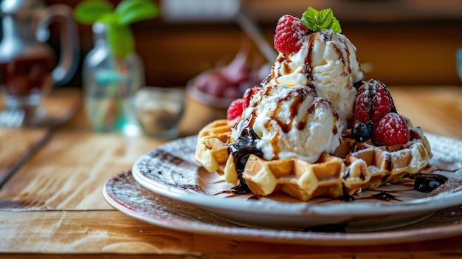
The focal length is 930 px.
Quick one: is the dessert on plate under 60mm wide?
no
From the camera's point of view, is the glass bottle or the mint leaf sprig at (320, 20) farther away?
the glass bottle
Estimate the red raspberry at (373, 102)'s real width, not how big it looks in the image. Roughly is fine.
22mm
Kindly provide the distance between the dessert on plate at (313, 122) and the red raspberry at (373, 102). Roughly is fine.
49mm
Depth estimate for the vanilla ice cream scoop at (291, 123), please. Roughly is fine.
544mm
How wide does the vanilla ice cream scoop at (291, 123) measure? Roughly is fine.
58mm
